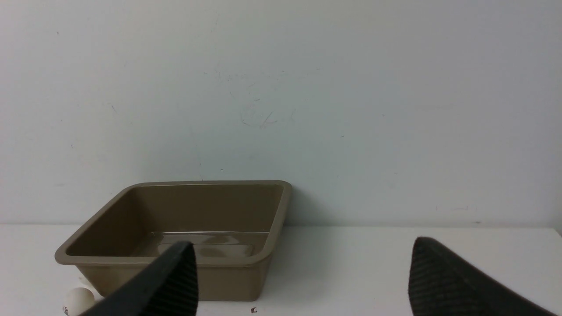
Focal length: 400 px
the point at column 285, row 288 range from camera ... 57.5 cm
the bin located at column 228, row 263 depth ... 49.7 cm
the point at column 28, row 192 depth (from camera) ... 78.7 cm
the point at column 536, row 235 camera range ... 63.8 cm
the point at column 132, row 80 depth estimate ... 65.7 cm
